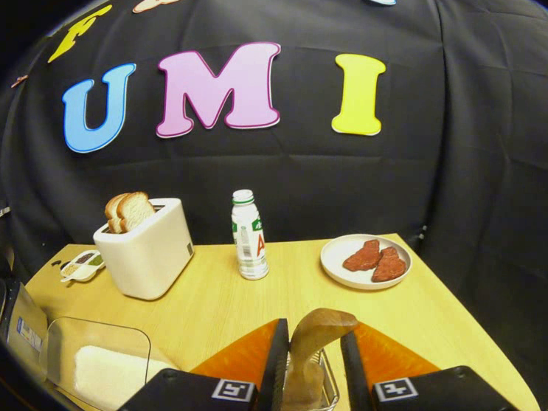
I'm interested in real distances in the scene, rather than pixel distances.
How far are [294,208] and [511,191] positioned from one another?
0.698m

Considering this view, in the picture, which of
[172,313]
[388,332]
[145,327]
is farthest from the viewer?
[172,313]

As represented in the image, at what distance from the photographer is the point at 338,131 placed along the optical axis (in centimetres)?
64.6

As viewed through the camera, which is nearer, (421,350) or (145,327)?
(421,350)

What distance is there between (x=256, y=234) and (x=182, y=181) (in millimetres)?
356

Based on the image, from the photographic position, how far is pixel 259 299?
409 millimetres

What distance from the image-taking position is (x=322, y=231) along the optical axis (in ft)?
2.445

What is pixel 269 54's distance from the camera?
558 mm

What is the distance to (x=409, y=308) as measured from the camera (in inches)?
12.70

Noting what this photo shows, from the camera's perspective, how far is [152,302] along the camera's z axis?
39.9cm

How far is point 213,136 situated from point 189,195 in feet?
0.683

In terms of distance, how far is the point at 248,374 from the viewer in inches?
2.94

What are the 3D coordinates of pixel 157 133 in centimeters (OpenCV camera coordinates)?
(-35.2, -23.8, 61.2)

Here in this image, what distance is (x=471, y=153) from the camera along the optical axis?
1.839 feet

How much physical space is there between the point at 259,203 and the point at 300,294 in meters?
0.362

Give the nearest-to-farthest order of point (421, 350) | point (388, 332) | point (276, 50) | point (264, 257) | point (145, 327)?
point (421, 350)
point (388, 332)
point (145, 327)
point (264, 257)
point (276, 50)

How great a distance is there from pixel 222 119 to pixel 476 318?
1110 millimetres

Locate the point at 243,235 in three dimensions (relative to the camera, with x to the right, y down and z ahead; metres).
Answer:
(-0.059, 0.063, 0.439)

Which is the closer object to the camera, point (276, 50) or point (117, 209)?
point (117, 209)

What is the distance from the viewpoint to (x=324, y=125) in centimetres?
63.8

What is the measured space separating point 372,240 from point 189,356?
47.4 cm

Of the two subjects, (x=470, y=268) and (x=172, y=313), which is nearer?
(x=172, y=313)

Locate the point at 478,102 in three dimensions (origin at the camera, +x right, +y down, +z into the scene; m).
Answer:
(0.661, -0.422, 0.500)
